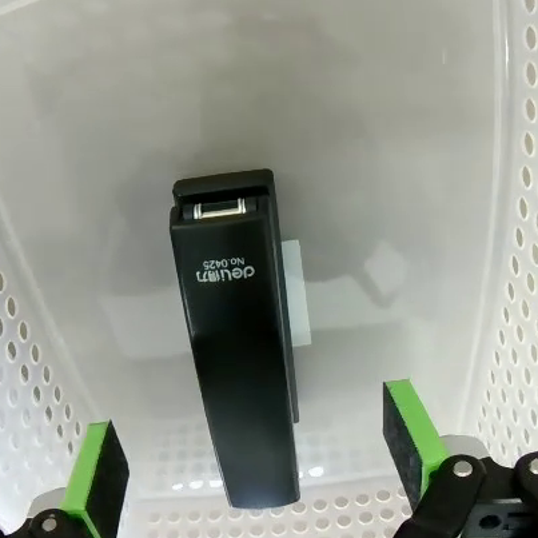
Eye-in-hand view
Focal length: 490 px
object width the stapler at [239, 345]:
1 inch
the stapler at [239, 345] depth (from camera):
6 inches
